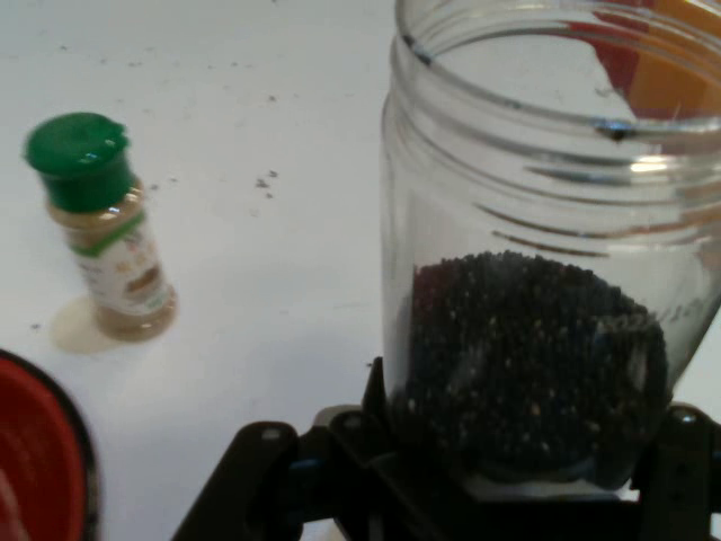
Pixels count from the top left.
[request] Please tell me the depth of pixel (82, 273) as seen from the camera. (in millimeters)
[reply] 293 millimeters
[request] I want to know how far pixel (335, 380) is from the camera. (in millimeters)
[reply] 303 millimeters
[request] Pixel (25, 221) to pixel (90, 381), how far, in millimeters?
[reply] 127 millimeters
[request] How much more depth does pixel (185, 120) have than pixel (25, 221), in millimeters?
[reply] 70 millimeters
